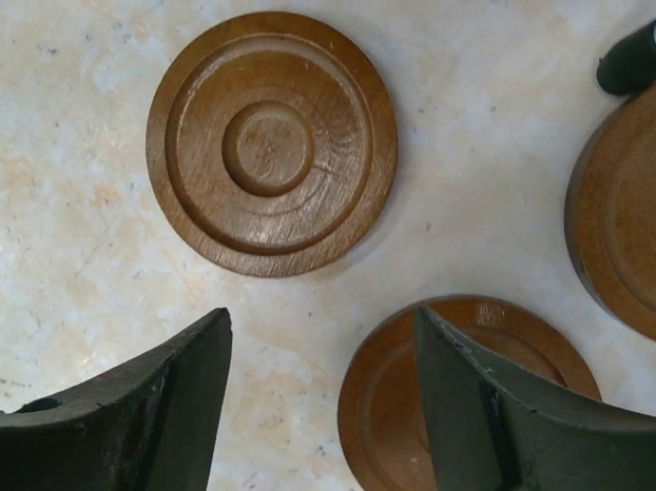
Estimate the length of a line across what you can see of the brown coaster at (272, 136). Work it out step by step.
Actual span ≈ 10.8 cm
Edges: (147, 144), (397, 144)
Span in the image = 397 - 147 = 250 px
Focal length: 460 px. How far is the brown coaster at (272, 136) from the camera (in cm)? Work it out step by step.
Depth = focal length · actual span / span in the image = 460 · 10.8 / 250 = 19.9 cm
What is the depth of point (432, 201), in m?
0.193
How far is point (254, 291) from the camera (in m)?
0.211
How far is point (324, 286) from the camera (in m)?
0.205
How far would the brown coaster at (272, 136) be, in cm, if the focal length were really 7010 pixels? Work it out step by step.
Depth = focal length · actual span / span in the image = 7010 · 10.8 / 250 = 302.8 cm
